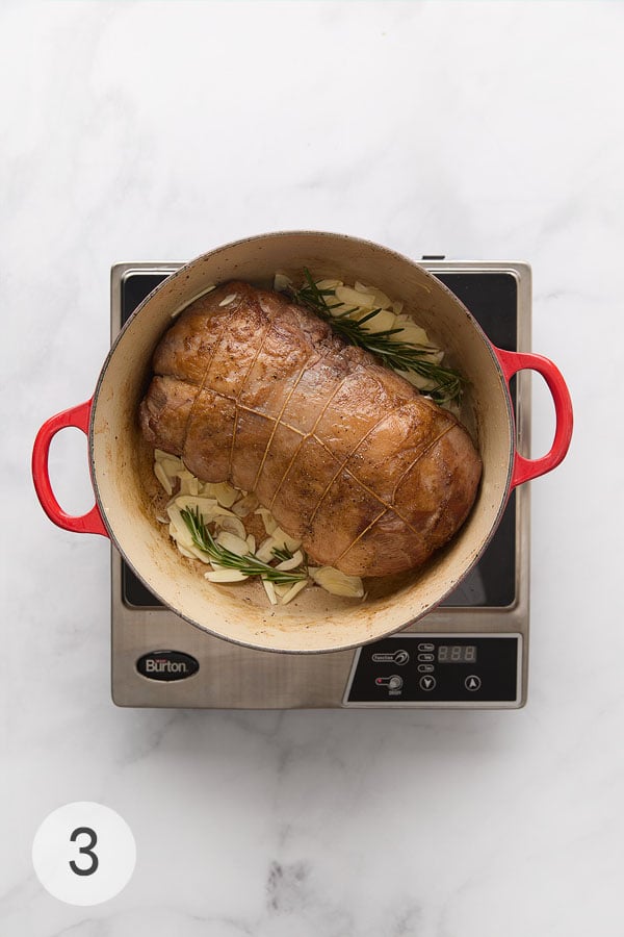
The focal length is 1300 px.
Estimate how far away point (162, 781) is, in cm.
106.1
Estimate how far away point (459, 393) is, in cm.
94.4
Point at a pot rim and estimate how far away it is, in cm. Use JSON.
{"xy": [329, 238], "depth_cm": 88.0}
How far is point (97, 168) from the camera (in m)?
1.046
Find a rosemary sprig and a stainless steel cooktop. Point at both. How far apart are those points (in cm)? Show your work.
Rosemary sprig: pixel (380, 340), depth ≈ 94.3 cm
Stainless steel cooktop: pixel (386, 666), depth ≈ 97.5 cm
Difference across the image ≈ 24.2 cm
Depth difference = 97.5 − 94.3 = 3.2 cm
Distance = √(difference across the image² + depth difference²) = √(24.2² + 3.2²) = 24.4 cm
